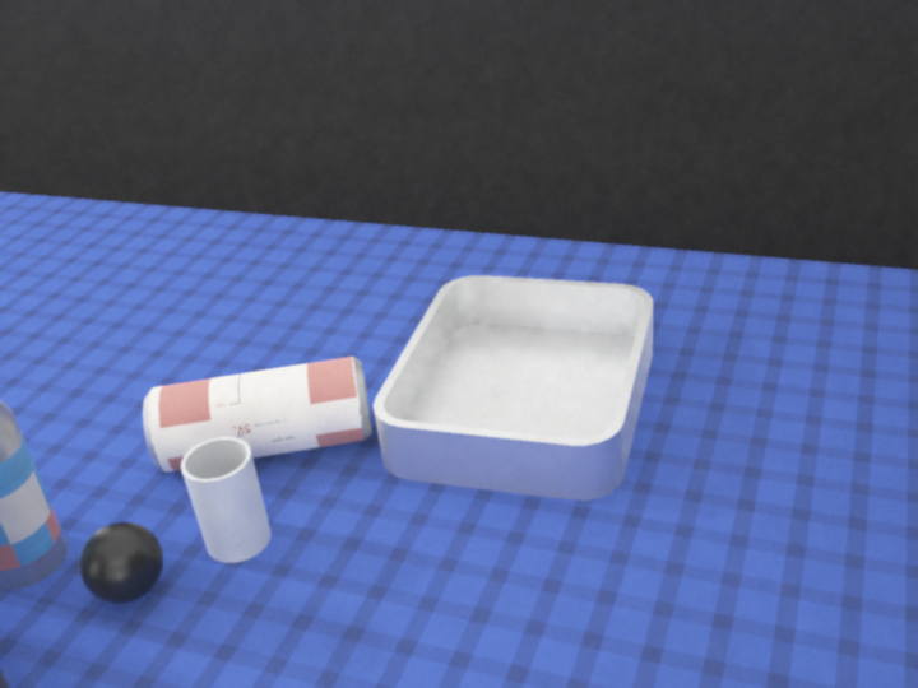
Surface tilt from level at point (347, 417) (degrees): 78
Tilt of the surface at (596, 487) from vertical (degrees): 0
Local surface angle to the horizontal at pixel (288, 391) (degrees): 31
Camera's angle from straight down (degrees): 57
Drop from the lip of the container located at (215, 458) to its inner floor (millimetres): 56
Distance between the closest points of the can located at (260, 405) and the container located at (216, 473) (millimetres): 38
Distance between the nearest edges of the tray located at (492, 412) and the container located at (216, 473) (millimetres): 79
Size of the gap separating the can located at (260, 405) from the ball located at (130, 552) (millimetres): 62
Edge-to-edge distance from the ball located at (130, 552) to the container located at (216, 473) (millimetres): 23
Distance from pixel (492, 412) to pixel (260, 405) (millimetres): 148
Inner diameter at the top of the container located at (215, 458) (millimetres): 34
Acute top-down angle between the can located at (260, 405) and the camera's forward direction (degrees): 85
